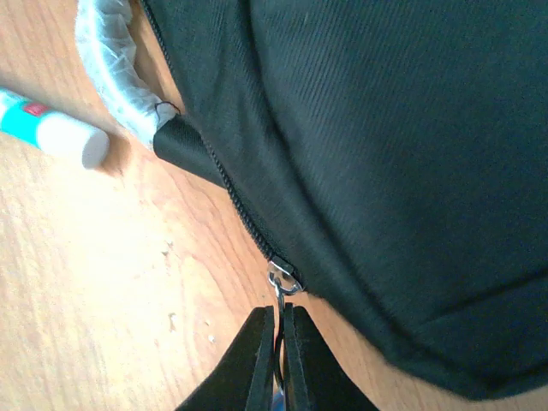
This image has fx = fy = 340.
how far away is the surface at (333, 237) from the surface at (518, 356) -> 10.1 centimeters
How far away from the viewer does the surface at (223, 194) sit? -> 16.1 centimeters
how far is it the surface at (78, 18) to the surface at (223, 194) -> 10.5 centimeters
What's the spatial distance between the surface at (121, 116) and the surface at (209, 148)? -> 4.7 centimeters
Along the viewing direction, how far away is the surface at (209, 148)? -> 14.8 centimeters
